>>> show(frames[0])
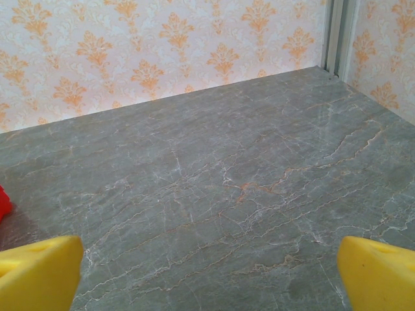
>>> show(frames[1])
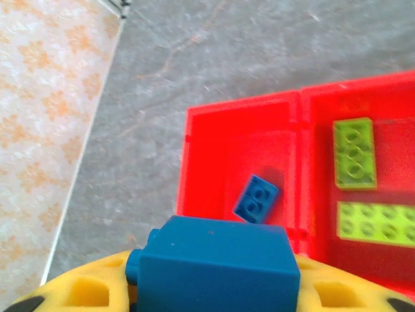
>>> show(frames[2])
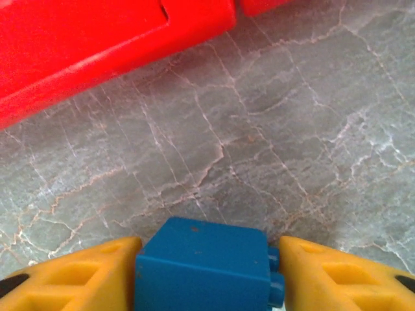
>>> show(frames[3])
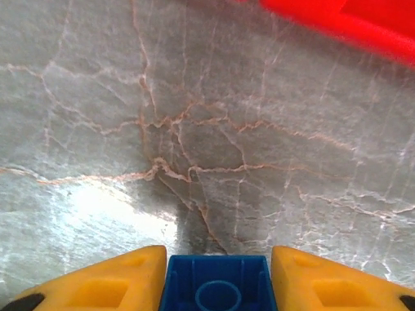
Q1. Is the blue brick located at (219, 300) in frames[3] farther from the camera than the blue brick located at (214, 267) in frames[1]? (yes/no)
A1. Yes

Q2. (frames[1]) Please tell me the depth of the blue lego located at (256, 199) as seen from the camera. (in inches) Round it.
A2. 12

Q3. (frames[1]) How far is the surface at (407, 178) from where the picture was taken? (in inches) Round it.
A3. 10

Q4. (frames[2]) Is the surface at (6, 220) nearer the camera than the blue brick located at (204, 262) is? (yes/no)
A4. No

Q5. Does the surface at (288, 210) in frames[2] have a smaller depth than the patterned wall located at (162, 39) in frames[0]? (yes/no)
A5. Yes

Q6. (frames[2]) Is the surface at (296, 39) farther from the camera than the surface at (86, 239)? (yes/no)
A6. No

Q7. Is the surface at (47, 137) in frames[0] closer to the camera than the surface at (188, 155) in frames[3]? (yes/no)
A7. No

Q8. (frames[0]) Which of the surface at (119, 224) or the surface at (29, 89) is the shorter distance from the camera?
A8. surface at (119, 224)

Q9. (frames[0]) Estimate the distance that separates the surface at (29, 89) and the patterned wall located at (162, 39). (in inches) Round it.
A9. 10

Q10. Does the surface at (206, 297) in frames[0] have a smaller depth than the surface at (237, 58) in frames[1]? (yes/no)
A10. Yes

